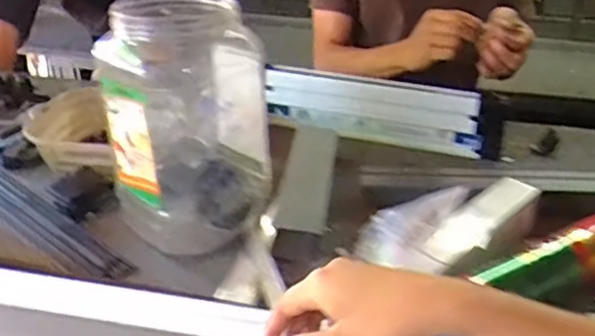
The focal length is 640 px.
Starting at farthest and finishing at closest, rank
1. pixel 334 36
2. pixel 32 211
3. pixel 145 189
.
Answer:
pixel 334 36, pixel 32 211, pixel 145 189

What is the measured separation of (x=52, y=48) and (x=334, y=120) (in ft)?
4.37

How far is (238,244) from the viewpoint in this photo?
0.82 m

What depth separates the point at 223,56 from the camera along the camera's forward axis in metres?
0.84

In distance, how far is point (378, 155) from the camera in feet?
3.73

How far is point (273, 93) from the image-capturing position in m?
1.15

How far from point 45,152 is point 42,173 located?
4.4 centimetres

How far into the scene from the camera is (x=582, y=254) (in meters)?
0.72

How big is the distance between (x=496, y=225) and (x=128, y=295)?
44.3cm

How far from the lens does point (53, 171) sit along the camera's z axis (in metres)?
0.93

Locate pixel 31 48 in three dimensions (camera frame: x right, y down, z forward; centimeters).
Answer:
(-87.0, -39.1, 211.8)

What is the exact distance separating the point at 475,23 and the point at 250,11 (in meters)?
1.33

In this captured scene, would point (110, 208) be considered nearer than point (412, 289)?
No

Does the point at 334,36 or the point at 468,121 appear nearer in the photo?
the point at 468,121

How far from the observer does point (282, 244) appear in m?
0.79

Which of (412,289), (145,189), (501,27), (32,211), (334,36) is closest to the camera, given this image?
(412,289)

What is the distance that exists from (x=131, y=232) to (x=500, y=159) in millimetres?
598

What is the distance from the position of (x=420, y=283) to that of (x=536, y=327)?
7.7cm

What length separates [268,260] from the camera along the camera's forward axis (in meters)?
0.77

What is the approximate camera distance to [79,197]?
89.4cm

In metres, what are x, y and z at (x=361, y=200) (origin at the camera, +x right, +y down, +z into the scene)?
(0.091, 0.047, 0.912)

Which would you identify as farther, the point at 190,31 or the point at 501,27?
the point at 501,27

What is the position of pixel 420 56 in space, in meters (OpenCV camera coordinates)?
(0.194, -0.175, 1.001)
